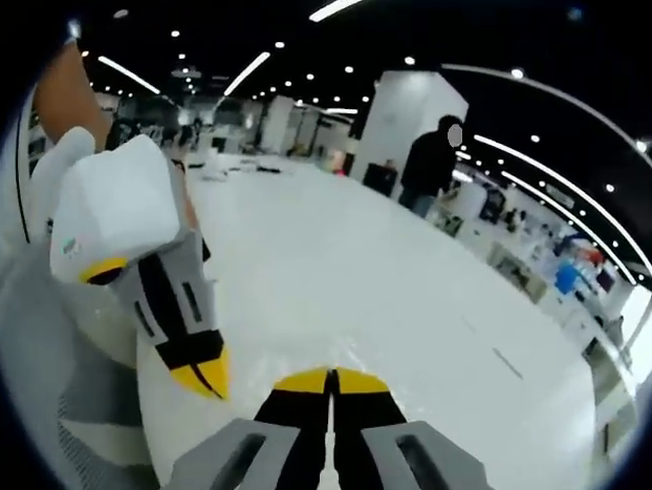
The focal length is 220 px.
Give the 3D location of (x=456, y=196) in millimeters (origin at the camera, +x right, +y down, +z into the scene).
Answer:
(1434, -553, 2112)

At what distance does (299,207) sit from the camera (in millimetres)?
725

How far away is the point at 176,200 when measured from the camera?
0.10 meters

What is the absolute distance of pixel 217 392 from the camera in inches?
5.29

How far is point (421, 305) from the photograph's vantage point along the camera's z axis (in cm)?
42.1

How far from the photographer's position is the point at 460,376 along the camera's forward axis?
0.880ft

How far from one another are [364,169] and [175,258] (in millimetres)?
3019

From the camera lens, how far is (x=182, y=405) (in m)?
0.14

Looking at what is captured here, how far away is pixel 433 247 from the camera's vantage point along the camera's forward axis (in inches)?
31.15

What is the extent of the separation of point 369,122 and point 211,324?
3.26 metres

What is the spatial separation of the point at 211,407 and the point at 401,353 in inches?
10.67

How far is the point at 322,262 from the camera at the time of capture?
1.520 feet

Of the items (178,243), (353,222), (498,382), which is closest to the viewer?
(178,243)

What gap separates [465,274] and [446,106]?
2683 mm

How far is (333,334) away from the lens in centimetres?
29.9

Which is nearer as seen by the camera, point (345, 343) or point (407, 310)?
point (345, 343)

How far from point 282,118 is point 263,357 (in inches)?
194.49

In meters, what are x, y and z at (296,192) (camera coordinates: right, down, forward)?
(-0.120, -0.211, 0.872)

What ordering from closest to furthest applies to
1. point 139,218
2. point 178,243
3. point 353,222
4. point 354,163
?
point 139,218 → point 178,243 → point 353,222 → point 354,163

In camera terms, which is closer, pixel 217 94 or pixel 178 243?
pixel 178 243

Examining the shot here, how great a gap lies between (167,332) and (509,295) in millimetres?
983

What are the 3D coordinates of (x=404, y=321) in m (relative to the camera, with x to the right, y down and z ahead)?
(0.140, 0.136, 0.364)
